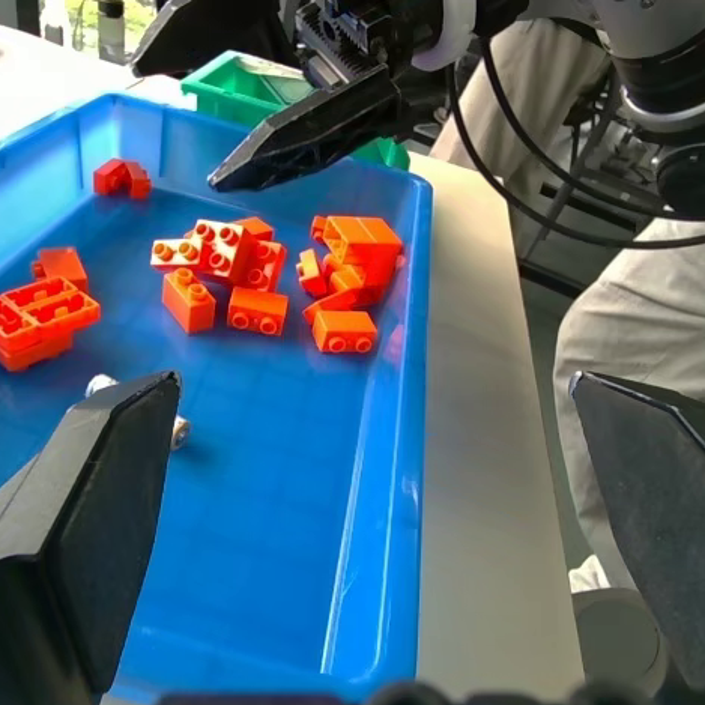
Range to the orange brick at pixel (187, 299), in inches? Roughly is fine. Somewhere near 12 in.
